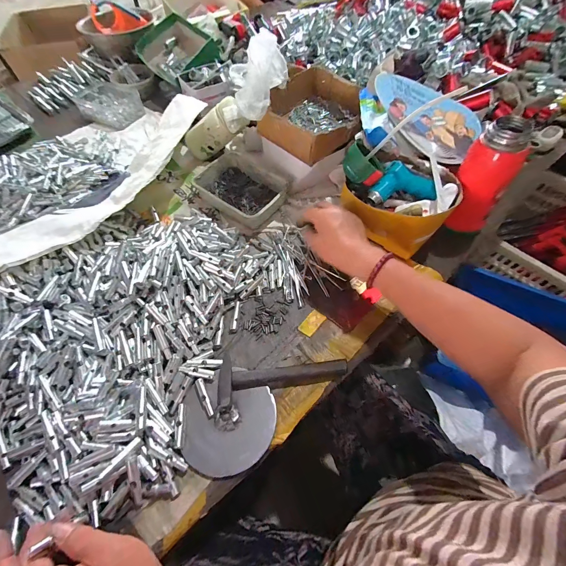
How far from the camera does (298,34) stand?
83.2 centimetres

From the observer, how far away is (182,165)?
681 mm

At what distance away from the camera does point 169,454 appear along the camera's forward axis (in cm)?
35.1

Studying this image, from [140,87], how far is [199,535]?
1.042m

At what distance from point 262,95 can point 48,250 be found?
0.412 meters

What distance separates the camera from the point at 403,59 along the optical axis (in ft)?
2.326

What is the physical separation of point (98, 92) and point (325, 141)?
2.491ft

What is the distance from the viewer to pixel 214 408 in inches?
15.21

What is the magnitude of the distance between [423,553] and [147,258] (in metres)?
0.480

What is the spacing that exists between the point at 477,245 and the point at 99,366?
3.684 feet

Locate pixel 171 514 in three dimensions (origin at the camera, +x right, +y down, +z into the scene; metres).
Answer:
(-0.127, 0.263, 0.335)

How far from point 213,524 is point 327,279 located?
1.403 ft

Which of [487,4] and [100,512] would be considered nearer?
[100,512]

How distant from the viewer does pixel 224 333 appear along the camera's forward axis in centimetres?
45.7

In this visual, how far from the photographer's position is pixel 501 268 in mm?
975

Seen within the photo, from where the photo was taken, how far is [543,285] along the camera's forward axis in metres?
0.901

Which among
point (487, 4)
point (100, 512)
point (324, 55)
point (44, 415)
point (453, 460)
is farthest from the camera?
point (487, 4)

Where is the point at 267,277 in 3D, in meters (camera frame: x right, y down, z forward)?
(-0.026, -0.009, 0.505)

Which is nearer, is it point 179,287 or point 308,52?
point 179,287

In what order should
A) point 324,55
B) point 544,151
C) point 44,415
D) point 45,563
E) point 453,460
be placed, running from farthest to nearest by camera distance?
point 324,55, point 544,151, point 453,460, point 44,415, point 45,563

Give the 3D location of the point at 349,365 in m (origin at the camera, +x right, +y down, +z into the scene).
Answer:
(0.094, 0.117, 0.417)

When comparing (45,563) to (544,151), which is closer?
(45,563)

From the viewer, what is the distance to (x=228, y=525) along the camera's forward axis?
0.480 m
